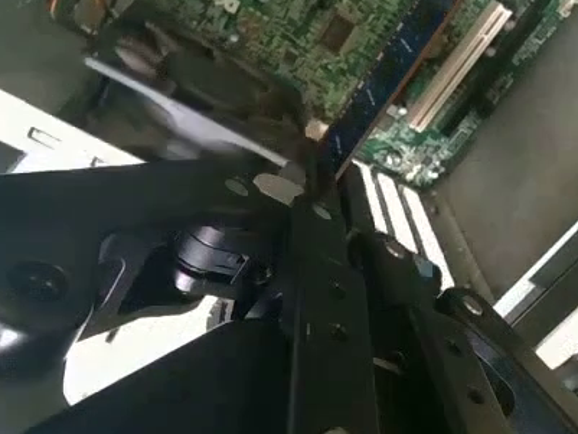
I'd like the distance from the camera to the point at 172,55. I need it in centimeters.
24.0 cm
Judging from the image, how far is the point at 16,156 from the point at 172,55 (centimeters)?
14.8 cm
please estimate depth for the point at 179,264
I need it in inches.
4.2 in
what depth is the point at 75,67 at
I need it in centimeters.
23.4 cm
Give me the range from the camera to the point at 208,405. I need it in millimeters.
72 mm
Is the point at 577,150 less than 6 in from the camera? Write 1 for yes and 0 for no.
0
